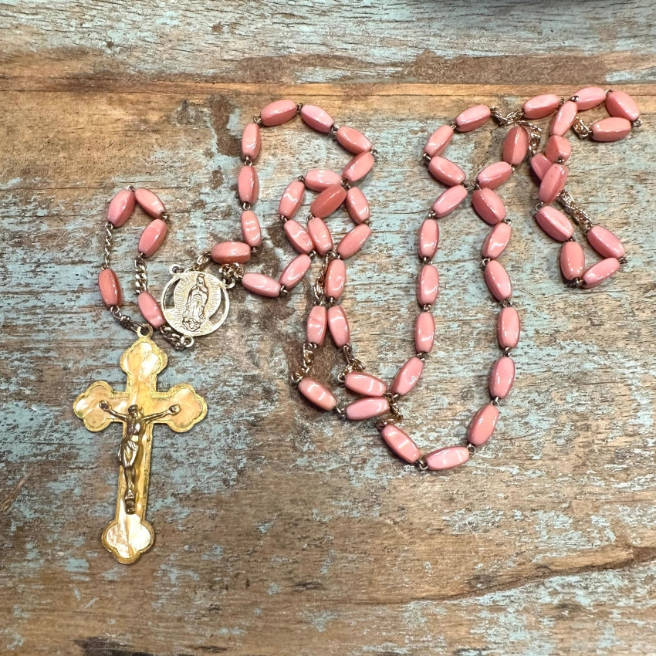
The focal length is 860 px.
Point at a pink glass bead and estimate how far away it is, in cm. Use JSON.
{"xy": [447, 458], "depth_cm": 20.8}
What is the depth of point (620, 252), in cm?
22.2
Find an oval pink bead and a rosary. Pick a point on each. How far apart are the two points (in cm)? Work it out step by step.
Oval pink bead: at (482, 425), depth: about 21.0 cm
Rosary: at (324, 318), depth: about 21.8 cm
Offset across the image: about 4.7 cm
Depth offset = 21.8 - 21.0 = 0.8 cm
Total distance = sqrt(offset across the image^2 + depth offset^2) = sqrt(4.7^2 + 0.8^2) = 4.8 cm
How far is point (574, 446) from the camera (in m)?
0.210
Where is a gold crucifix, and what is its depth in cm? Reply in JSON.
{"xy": [137, 437], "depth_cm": 20.9}
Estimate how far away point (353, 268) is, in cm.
22.7
